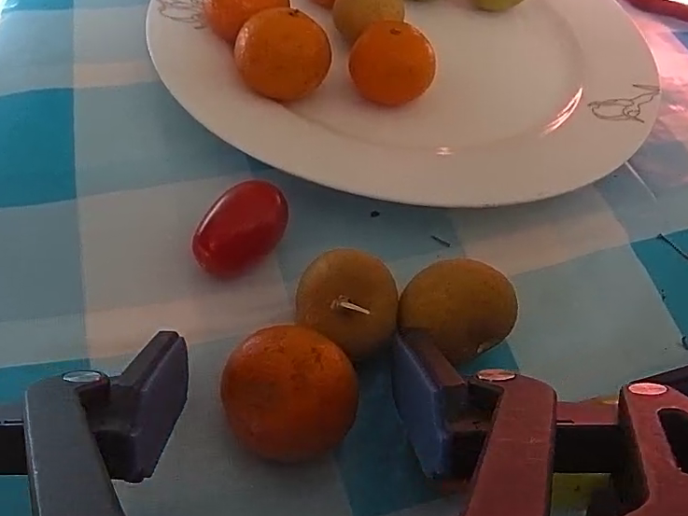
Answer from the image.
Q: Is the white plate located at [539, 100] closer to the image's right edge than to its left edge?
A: Yes.
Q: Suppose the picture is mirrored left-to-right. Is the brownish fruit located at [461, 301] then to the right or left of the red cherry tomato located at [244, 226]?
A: Left.
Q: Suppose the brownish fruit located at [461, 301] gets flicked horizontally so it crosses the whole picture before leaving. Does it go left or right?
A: Left.
